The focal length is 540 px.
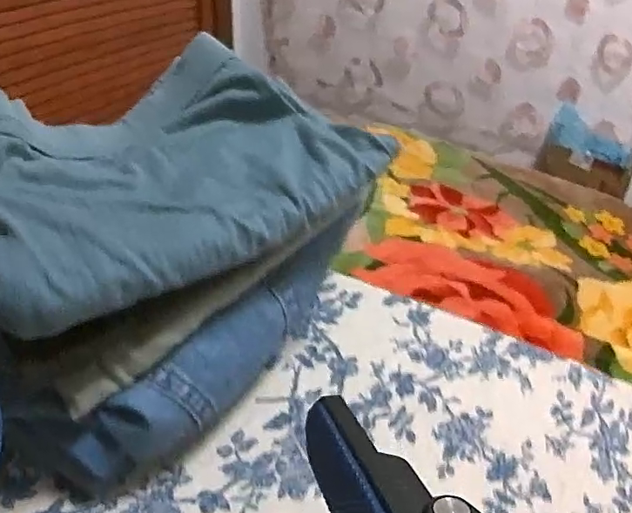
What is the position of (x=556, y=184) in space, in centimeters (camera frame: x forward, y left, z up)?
(127.1, -63.0, 17.6)

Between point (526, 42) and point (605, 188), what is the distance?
57.0cm

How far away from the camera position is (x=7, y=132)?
22.2 centimetres

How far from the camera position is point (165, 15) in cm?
102.3

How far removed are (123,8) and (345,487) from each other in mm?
1024

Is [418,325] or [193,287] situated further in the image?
[418,325]

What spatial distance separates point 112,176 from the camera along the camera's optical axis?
25.1 cm

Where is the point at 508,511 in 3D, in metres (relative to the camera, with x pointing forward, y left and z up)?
(0.253, -0.113, -0.131)

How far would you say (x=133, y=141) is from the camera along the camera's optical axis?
28.8 centimetres

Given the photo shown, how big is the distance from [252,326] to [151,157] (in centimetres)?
10.4

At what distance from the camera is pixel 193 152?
280mm

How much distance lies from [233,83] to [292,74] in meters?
1.997

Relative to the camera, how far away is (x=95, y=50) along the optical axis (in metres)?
0.869

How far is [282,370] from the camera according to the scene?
32.3 cm

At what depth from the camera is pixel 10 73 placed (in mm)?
711

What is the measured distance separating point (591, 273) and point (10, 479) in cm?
102.6

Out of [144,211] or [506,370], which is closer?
[144,211]

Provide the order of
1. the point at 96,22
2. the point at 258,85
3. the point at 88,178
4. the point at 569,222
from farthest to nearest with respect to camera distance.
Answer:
the point at 569,222, the point at 96,22, the point at 258,85, the point at 88,178

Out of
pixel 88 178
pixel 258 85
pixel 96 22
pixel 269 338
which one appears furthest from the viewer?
pixel 96 22

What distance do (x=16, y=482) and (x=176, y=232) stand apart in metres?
0.161

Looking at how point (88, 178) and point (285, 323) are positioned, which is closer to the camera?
point (88, 178)

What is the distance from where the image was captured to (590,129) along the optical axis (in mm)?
1744

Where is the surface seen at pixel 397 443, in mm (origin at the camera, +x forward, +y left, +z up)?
(286, -50, -102)
